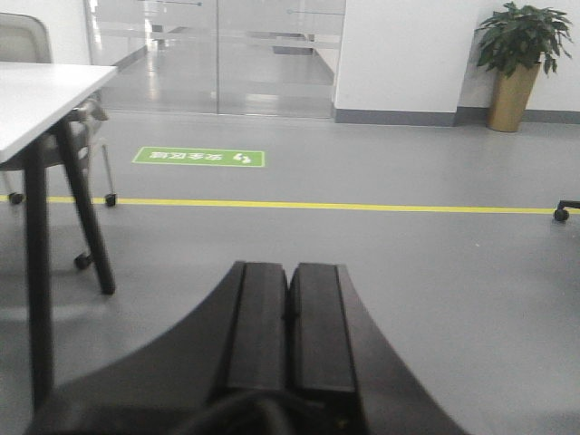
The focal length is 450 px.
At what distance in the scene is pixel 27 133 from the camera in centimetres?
78.3

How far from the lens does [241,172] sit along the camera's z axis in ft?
8.364

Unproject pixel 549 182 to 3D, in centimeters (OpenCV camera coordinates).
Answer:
(154.4, -7.5, 257.7)

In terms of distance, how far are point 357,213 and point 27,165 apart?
4.944 ft

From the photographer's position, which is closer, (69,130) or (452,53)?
(69,130)

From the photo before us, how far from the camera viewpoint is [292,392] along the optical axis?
80mm

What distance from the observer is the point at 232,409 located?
0.067 meters

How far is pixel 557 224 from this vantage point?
6.936 ft

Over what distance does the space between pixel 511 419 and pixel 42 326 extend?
1.148 metres

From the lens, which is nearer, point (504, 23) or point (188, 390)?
point (188, 390)

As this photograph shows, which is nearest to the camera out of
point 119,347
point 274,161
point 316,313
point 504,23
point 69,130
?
point 316,313

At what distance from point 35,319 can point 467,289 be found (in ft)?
4.503

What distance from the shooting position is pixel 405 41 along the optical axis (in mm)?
3299

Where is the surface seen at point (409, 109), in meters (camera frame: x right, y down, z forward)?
(1.009, -0.678, 3.501)

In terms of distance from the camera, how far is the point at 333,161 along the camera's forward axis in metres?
2.762

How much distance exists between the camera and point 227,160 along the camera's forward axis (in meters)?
2.710

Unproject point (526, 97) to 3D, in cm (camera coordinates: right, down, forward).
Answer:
(188.4, -75.1, 343.6)

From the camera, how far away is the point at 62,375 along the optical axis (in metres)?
1.202

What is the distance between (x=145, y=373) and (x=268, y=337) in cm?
2.7

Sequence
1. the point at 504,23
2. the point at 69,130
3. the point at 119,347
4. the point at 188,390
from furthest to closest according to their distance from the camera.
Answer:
1. the point at 504,23
2. the point at 119,347
3. the point at 69,130
4. the point at 188,390

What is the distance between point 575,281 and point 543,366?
55.6 cm

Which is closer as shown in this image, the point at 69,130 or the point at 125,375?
the point at 125,375

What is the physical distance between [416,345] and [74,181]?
109.1cm
